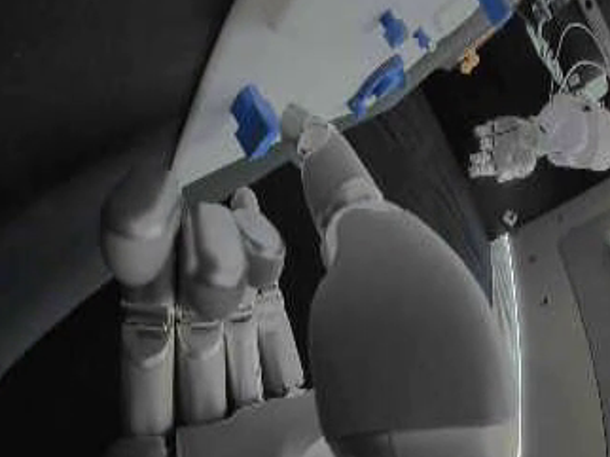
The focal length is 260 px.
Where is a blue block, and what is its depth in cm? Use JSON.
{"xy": [256, 122], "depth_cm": 11.8}
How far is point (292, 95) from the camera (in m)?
0.169
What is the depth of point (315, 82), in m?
0.175
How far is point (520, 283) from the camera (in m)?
1.904
